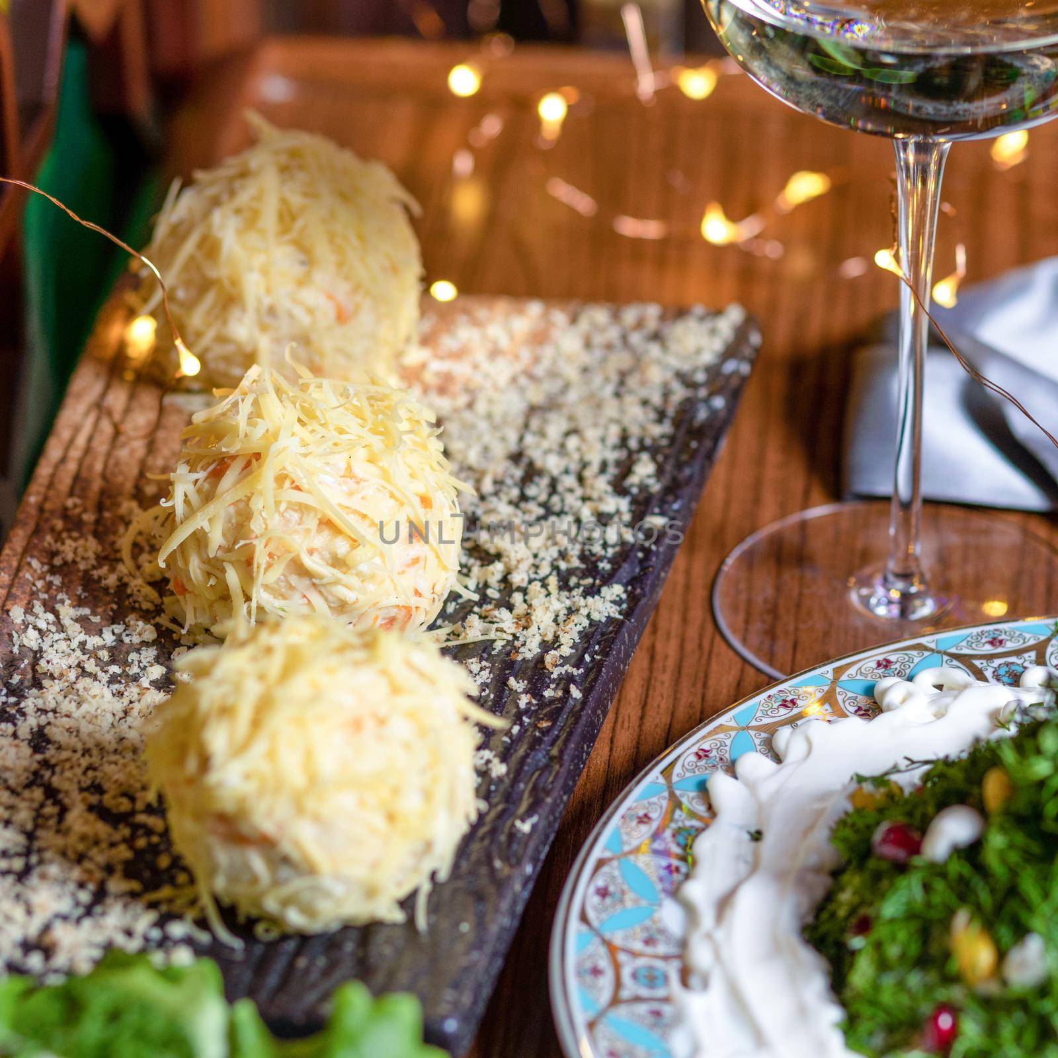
* **the fairy light at pixel [951, 282] width across:** 0.4 centimetres
* **length of the fairy light at pixel [951, 282]:** 1.4 centimetres
* **the shredded cheese at pixel [317, 772] grip opening:** 4.8 centimetres
* **the glass stem at pixel [913, 356] length estimate:** 9.1 centimetres
